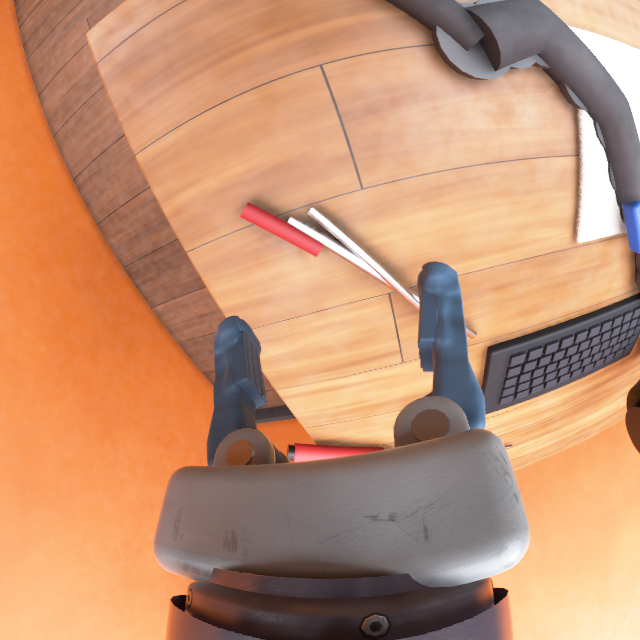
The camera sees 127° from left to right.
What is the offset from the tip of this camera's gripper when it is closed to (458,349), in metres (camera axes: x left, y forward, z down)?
(-0.034, -0.047, 0.013)

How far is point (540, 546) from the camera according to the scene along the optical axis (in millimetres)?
656

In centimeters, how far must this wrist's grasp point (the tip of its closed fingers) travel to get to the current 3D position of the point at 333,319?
21.4

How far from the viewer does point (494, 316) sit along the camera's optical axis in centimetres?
33.1

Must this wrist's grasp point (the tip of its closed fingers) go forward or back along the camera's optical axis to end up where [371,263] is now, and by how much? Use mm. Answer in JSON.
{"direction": "forward", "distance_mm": 147}

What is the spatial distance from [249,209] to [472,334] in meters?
0.299

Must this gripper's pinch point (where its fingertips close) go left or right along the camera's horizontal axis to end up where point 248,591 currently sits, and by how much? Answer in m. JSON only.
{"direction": "left", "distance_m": 0.016}

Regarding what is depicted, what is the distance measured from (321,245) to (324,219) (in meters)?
0.025

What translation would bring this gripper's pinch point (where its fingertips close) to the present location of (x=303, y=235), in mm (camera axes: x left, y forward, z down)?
(20, 132, -72)

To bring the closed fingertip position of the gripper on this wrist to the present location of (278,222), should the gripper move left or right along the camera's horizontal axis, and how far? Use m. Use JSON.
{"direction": "left", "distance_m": 0.042}

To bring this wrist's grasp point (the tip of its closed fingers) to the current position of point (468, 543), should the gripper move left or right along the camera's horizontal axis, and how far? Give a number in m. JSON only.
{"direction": "right", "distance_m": 0.016}

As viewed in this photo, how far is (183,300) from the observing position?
1.197m

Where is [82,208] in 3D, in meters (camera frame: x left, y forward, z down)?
(0.997, 0.857, -0.468)

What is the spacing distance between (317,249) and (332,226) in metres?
0.025

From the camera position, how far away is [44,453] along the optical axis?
0.525 m

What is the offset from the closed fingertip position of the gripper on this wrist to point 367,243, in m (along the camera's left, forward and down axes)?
(-0.041, 0.153, -0.071)

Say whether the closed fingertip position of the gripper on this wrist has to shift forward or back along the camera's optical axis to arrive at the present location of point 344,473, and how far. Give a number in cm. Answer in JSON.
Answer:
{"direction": "back", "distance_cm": 7.8}

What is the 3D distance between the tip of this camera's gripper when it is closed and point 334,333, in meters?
0.229

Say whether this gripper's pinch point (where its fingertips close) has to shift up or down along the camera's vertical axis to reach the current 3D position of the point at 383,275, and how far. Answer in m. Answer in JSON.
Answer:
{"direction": "up", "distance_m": 0.039}

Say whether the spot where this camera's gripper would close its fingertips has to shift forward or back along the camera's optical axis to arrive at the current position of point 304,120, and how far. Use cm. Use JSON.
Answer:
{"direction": "forward", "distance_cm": 7.9}
